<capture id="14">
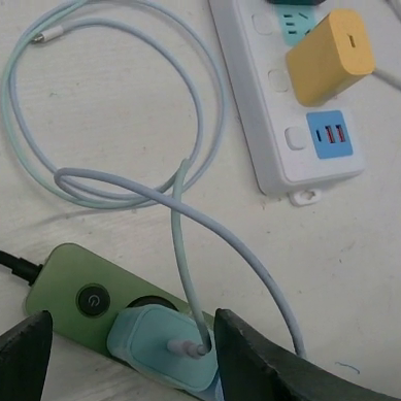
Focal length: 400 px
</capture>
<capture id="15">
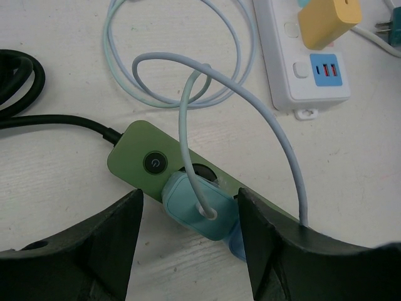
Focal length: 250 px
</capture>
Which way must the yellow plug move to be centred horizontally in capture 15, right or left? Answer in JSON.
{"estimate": "left"}
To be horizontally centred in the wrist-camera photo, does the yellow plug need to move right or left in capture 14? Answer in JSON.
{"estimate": "left"}
